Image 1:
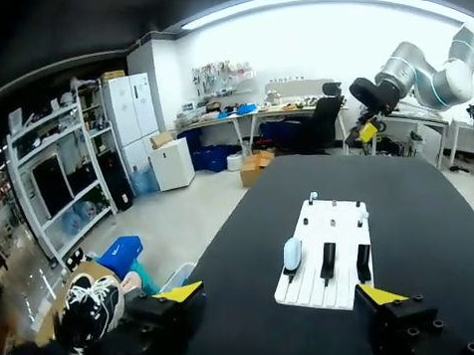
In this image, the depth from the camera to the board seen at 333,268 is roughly 29 centimeters.
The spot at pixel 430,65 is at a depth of 32 centimeters.
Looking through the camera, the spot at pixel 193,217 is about 212 centimeters away.
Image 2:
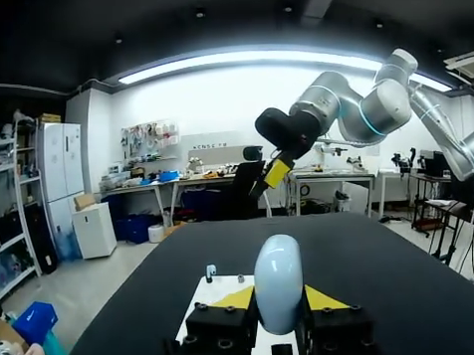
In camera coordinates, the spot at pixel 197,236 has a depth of 62 centimeters.
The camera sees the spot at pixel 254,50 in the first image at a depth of 293 centimeters.
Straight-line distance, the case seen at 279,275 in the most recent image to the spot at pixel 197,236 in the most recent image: 57 centimeters.
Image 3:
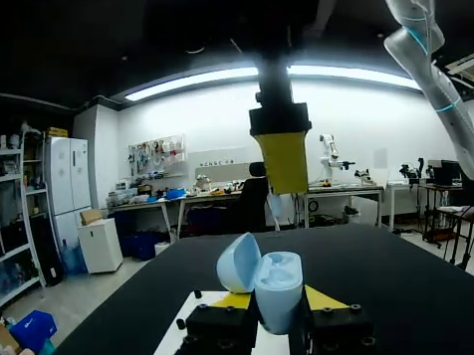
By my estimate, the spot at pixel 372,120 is 279 centimeters from the camera.
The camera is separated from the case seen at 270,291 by 8 centimeters.
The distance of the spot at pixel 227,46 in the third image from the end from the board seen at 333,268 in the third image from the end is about 369 centimeters.
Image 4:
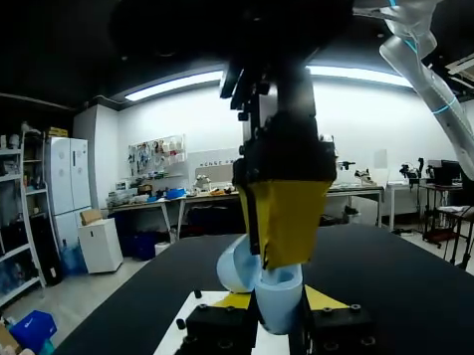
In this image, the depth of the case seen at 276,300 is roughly 8 centimeters.
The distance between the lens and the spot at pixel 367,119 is 281 centimeters.
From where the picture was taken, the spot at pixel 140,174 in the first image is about 298 centimeters away.
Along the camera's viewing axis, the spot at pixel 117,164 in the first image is 285 centimeters out.
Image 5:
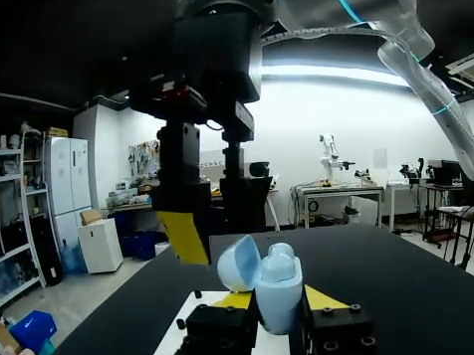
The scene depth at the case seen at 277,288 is 8 centimeters.
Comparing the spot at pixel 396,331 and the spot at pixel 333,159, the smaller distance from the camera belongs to the spot at pixel 396,331.
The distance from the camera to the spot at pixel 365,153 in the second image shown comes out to 266 centimeters.
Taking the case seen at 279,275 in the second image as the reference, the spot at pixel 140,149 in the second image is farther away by 324 centimeters.
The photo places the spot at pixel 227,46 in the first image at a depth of 308 centimeters.
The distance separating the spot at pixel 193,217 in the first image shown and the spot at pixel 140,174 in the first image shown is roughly 143 centimeters.
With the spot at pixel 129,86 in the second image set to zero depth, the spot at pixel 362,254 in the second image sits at -291 centimeters.
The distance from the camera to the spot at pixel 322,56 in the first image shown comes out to 252 centimeters.
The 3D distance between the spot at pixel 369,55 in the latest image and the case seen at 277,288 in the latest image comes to 348 centimeters.
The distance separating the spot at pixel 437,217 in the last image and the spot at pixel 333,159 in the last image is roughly 209 centimeters.
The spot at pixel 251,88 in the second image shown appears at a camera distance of 305 centimeters.
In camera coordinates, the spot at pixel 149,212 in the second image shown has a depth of 322 centimeters.
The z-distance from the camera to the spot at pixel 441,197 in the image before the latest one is 202 centimeters.
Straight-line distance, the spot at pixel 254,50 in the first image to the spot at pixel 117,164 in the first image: 268 centimeters.
